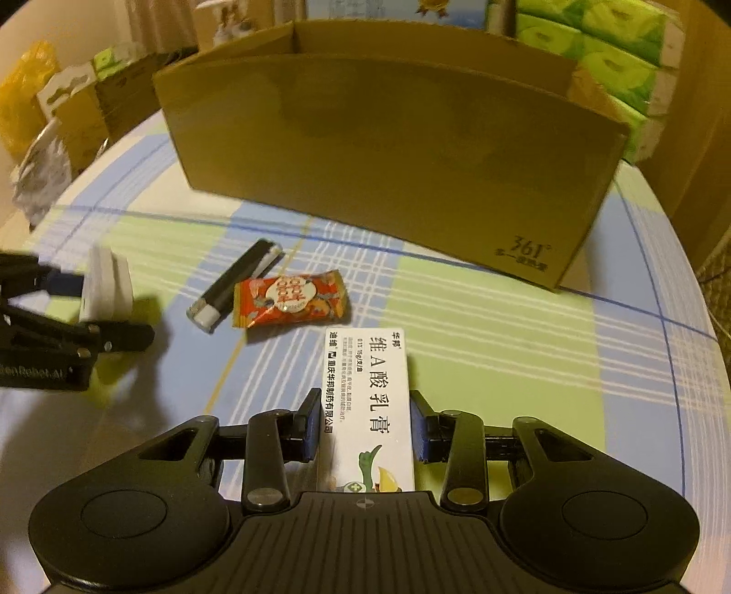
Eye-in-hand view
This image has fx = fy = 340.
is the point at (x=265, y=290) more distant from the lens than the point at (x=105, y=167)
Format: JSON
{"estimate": false}
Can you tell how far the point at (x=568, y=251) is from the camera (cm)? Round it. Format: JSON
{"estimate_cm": 18}
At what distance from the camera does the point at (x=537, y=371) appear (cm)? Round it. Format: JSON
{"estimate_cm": 18}
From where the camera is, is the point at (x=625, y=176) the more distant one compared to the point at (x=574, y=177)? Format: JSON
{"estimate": true}
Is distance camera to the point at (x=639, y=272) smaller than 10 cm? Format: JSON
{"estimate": false}
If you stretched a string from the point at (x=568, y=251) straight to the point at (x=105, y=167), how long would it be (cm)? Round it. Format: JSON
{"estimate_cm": 56}
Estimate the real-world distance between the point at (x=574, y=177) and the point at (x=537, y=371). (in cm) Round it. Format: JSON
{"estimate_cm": 11}
